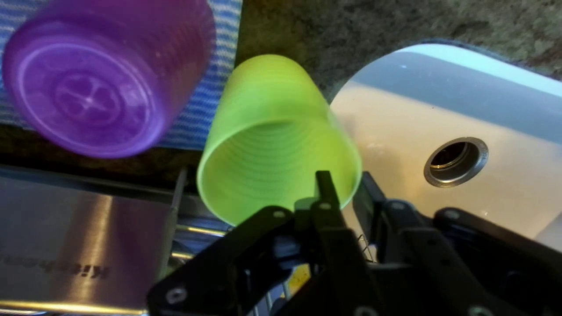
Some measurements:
Query: Depth reading at the spot at pixel [235, 104]?
Result: Roughly 149 mm from the viewpoint.
Query: How far does the spot at pixel [408, 99] lie from the point of view of this shot?
Result: The depth is 475 mm.
Query: How much distance separates the camera from the spot at pixel [230, 27]?
Result: It's 182 mm away.
Query: The spot at pixel [540, 166] vs the spot at pixel [50, 84]: is the first one nearer the camera?
Result: Nope.
Query: In this photo, does the spot at pixel [488, 126] lie less than 1000 mm from the point the shot was taken from?
Result: Yep.
Query: Say the depth of the spot at pixel [513, 103].
Result: I'd say 497 mm.
Query: how far is it the spot at pixel [50, 84] to the spot at pixel [230, 27]
Result: That's roughly 101 mm.
Query: Now find how far the spot at pixel [540, 166] is from the spot at pixel [488, 126].
Result: Approximately 164 mm.
